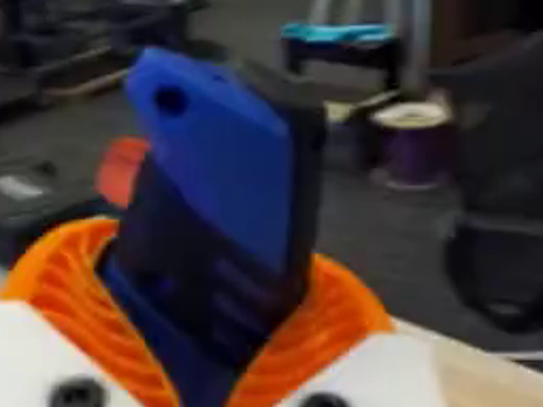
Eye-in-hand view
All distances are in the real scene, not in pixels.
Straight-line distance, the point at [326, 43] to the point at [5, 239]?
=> 282.9cm
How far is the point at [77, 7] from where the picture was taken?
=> 497.4cm
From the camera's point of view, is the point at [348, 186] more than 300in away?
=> no
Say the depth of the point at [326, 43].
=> 357.6cm
